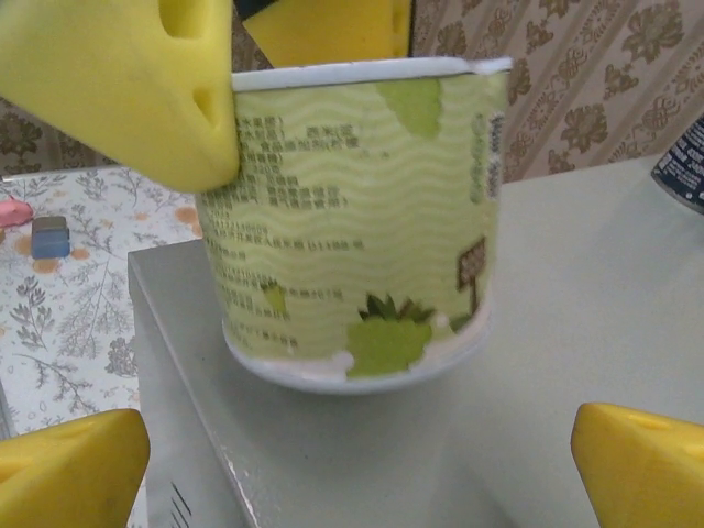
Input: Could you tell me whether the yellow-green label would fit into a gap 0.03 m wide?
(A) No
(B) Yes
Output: A
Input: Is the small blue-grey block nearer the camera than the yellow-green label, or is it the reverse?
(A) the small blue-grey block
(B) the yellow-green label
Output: B
